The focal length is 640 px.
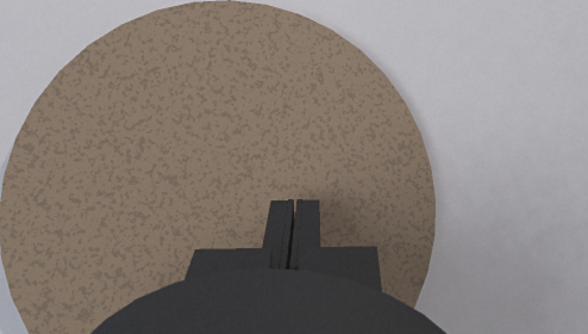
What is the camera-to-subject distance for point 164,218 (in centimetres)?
14.9

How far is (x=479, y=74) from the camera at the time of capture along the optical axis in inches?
6.54

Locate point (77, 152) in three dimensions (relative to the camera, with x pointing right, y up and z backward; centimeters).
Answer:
(-4.8, 0.4, -14.7)

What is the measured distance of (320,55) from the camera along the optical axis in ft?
0.513

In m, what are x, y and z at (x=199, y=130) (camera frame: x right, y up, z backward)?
(-0.022, 0.009, -0.151)

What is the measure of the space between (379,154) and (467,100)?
3.0 centimetres

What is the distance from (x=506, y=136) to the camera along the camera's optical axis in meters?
0.166

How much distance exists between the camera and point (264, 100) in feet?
0.504

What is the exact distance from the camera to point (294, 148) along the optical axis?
0.154 meters

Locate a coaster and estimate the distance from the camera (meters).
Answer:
(204, 161), 0.151 meters

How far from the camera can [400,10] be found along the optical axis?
0.539 feet

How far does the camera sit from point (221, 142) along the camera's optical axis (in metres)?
0.152
